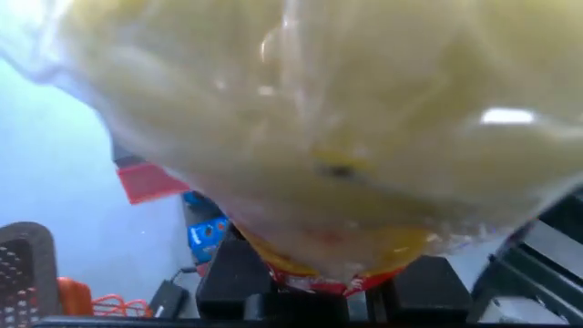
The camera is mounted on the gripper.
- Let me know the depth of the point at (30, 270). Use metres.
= 0.287
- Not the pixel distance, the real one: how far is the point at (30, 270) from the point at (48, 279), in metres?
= 0.035
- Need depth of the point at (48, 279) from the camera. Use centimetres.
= 27.1
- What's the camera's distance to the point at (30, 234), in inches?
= 11.4
